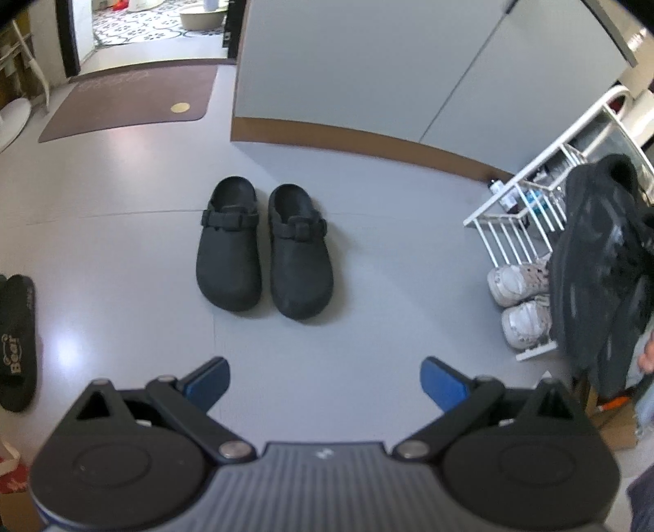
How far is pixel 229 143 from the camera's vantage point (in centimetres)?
67.1

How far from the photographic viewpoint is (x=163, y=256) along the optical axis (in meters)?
0.518

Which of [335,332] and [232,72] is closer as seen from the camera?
[335,332]

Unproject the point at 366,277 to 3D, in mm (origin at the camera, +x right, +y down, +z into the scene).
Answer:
(86, -23, 622)

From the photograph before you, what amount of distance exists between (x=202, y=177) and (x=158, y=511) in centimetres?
68.9

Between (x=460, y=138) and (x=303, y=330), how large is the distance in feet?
2.215

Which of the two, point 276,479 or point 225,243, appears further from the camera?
point 225,243

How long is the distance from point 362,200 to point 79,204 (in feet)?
2.247

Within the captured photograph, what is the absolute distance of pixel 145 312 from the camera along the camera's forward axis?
0.469 m

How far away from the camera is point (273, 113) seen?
23.73 inches

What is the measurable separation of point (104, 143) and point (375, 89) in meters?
0.704

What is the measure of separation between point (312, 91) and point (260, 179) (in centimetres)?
23.5

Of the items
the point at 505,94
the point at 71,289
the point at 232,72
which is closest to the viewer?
the point at 71,289

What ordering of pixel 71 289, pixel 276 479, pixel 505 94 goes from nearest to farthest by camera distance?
pixel 276 479 → pixel 71 289 → pixel 505 94

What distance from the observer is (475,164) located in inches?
32.51

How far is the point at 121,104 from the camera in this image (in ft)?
2.095

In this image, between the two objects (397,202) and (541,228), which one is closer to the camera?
(541,228)

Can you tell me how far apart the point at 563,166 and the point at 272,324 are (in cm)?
110.3

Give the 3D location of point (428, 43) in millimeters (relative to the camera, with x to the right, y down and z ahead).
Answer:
(214, -508, 444)

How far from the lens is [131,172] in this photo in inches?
22.29

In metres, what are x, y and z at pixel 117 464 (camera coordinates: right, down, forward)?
(-0.046, 0.039, 0.046)

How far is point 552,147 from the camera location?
48.9cm

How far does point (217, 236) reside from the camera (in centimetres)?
48.9
